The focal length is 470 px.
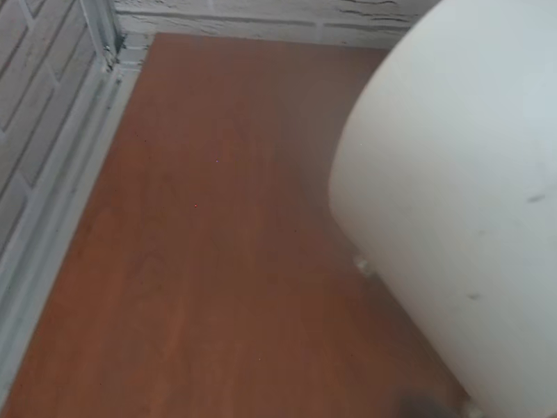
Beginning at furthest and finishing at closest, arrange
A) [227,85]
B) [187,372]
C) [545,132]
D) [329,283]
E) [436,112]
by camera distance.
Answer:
1. [227,85]
2. [329,283]
3. [187,372]
4. [436,112]
5. [545,132]

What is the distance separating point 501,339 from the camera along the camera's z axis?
0.251m

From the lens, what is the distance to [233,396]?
39.1cm

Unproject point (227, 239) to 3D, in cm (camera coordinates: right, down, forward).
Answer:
(-5.3, 2.6, 45.4)

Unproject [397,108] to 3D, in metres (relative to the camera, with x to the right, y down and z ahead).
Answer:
(0.062, -0.053, 0.273)

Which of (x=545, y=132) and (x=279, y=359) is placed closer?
(x=545, y=132)

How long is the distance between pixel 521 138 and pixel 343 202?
0.114m

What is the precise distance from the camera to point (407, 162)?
277 mm

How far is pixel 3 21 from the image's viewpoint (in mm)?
371

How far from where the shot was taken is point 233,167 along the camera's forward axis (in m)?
0.494

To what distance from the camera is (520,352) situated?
0.803 ft

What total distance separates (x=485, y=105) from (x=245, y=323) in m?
0.253

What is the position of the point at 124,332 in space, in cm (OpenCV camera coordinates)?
(-13.8, 10.1, 40.9)

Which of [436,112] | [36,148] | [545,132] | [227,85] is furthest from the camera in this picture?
[227,85]

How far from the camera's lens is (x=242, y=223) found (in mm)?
462

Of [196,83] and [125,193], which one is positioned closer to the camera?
[125,193]

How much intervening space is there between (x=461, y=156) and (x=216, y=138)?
1.005 ft

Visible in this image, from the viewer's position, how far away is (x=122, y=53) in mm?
599

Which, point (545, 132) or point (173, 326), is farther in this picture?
point (173, 326)

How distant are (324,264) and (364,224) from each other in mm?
133

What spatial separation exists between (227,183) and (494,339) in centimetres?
28.7

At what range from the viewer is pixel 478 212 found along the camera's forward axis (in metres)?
0.252

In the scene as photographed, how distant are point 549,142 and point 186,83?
0.413m
